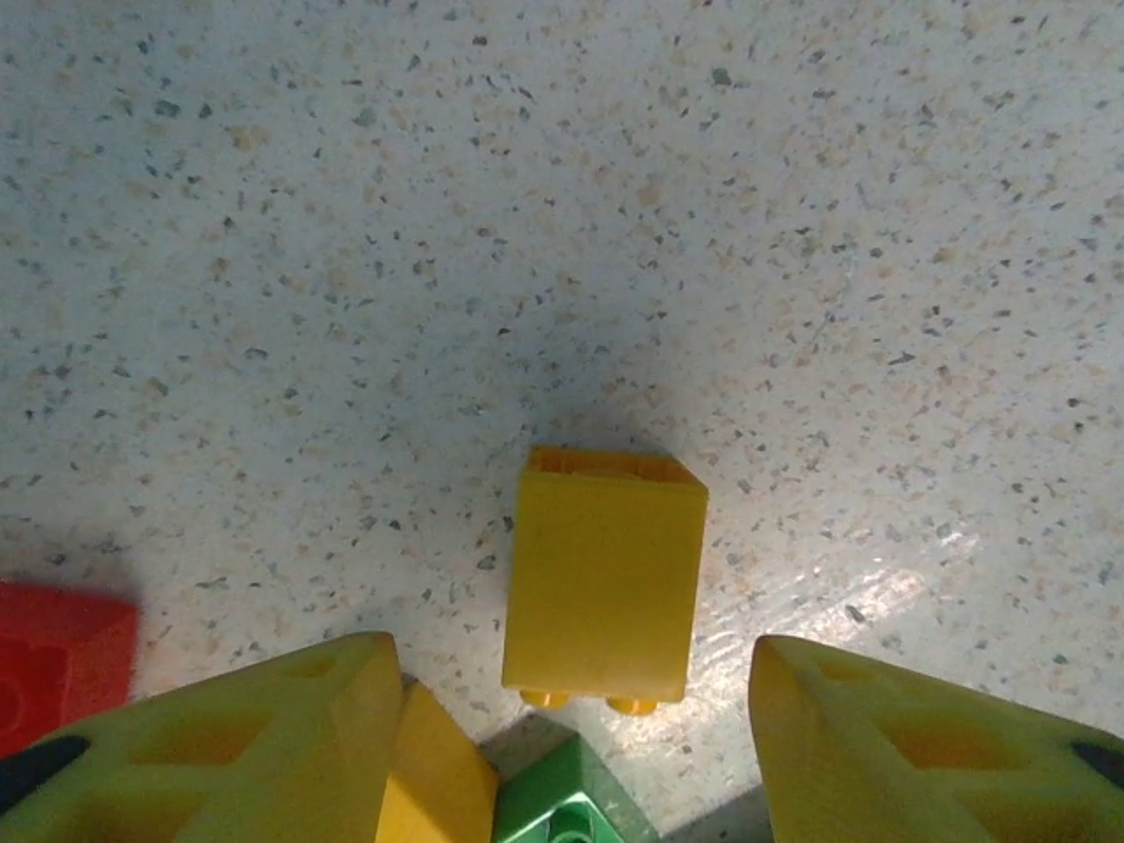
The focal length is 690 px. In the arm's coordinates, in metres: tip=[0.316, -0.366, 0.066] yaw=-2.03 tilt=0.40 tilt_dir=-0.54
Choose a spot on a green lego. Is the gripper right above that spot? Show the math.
Green lego: pixel (569, 799)
Where the gripper would land: (567, 614)
Gap right in the image ≈ 0.001 m
Gap up in the image ≈ -0.044 m
Image right, in the arm's axes = (cos(yaw), sin(yaw)) = (cos(-2.03), sin(-2.03)) = (-0.443, -0.896)
Image up, in the arm's axes = (-sin(yaw), cos(yaw)) = (0.896, -0.443)
Move = gap right × image right + gap up × image up = 0.001 × (-0.443, -0.896) + (-0.044) × (0.896, -0.443) = (-0.040, 0.019) m
New position = tip + move = (0.316, -0.366) + (-0.040, 0.019) = (0.276, -0.347) m
Distance to move = √((-0.040)² + 0.019²) = 0.044 m
Lined up (within 0.02 m)? 0.044 ≥ 0.02, so no
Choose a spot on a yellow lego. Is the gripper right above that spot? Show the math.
Yellow lego: pixel (606, 576)
Where the gripper would land: (567, 614)
Gap right in the image ≈ 0.007 m
Gap up in the image ≈ 0.007 m
Image right, in the arm's axes = (cos(yaw), sin(yaw)) = (cos(-2.03), sin(-2.03)) = (-0.443, -0.896)
Image up, in the arm's axes = (-sin(yaw), cos(yaw)) = (0.896, -0.443)
Move = gap right × image right + gap up × image up = 0.007 × (-0.443, -0.896) + 0.007 × (0.896, -0.443) = (0.003, -0.009) m
New position = tip + move = (0.316, -0.366) + (0.003, -0.009) = (0.319, -0.375) m
Distance to move = √(0.003² + (-0.009)²) = 0.009 m
Lined up (within 0.02 m)? 0.009 < 0.02, so yes
